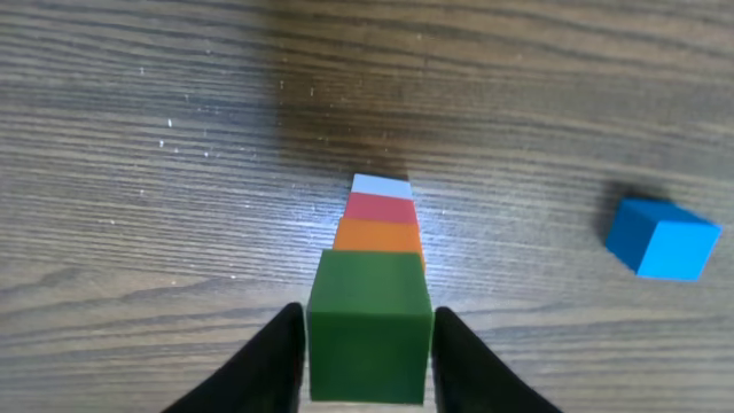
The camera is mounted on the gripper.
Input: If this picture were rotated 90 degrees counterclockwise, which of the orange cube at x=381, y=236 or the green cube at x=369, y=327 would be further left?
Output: the orange cube
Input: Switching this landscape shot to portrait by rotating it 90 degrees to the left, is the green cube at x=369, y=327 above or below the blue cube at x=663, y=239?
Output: below
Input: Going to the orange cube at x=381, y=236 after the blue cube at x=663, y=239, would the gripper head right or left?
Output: left
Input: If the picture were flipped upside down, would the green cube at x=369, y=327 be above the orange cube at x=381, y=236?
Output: yes
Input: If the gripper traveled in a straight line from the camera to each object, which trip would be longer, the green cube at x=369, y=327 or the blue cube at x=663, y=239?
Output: the blue cube
